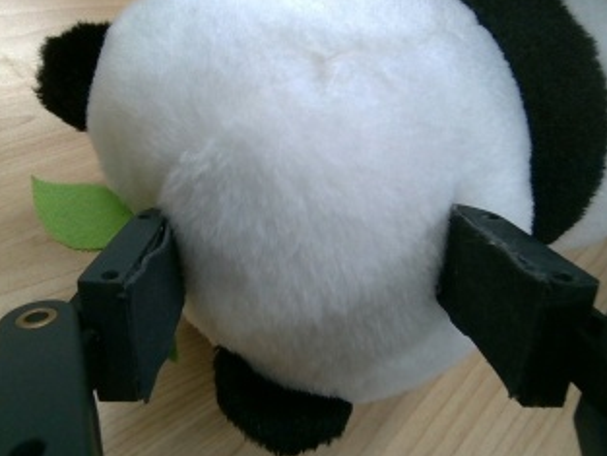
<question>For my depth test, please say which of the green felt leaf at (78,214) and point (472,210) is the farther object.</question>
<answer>the green felt leaf at (78,214)</answer>
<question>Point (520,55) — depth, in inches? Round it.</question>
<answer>about 5 inches</answer>
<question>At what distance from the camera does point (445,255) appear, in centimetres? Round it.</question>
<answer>about 9 centimetres</answer>
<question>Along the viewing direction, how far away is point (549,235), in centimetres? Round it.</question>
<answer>about 14 centimetres</answer>
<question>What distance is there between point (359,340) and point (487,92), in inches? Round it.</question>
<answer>about 3 inches</answer>
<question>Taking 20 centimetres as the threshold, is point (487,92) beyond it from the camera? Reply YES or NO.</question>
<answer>NO</answer>
